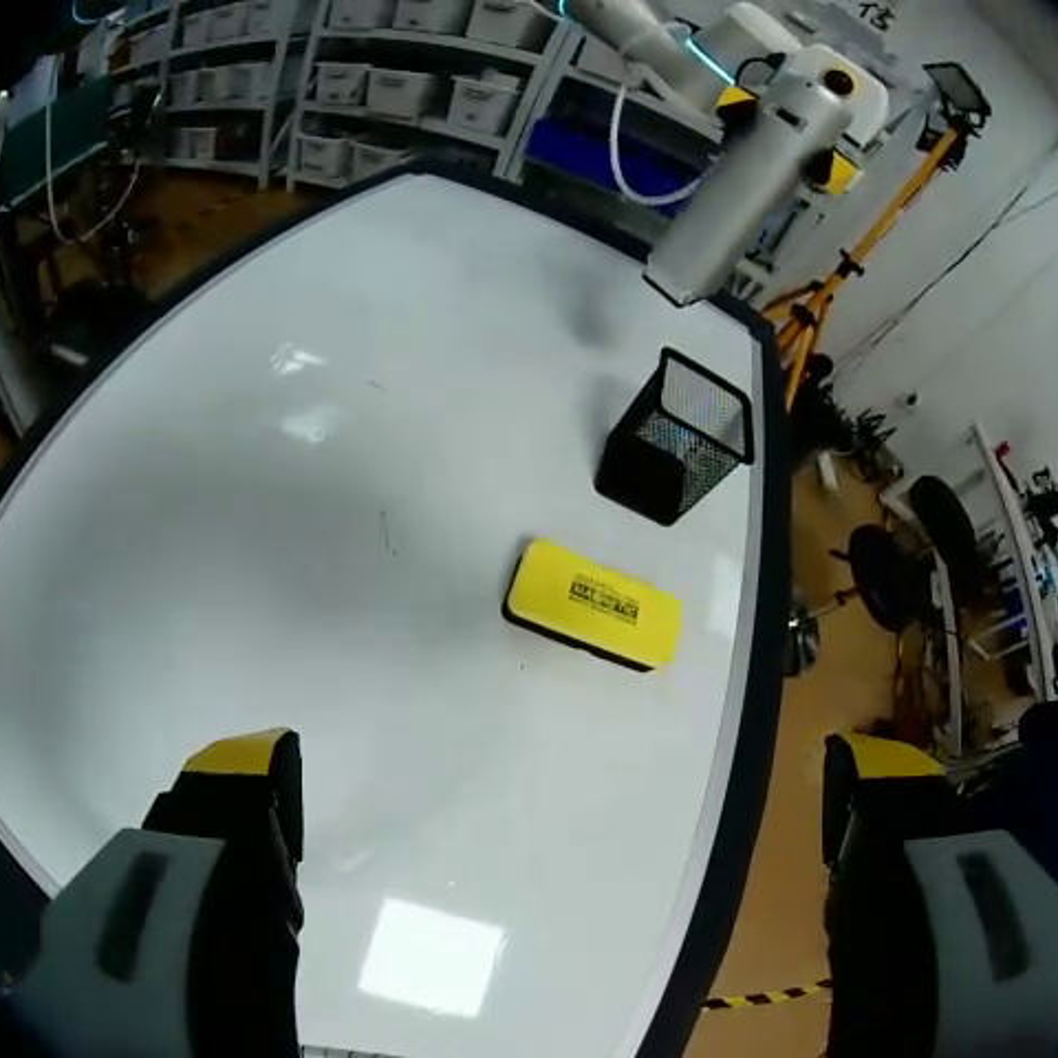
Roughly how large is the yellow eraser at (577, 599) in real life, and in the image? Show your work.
True size ≈ 10.8 cm
Opposite edges: (515, 575), (675, 638)
Size in the image = √((675 - 515)² + (638 - 575)²) = 172 px
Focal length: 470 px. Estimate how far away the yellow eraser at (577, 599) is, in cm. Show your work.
Distance from the camera = focal length · true size / size in the image = 470 · 10.8 / 172 = 29.5 cm
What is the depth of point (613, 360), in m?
0.436
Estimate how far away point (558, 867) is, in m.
0.219
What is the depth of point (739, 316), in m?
0.622
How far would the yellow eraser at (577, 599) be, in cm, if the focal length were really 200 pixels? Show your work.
Distance from the camera = focal length · true size / size in the image = 200 · 10.8 / 172 = 12.6 cm
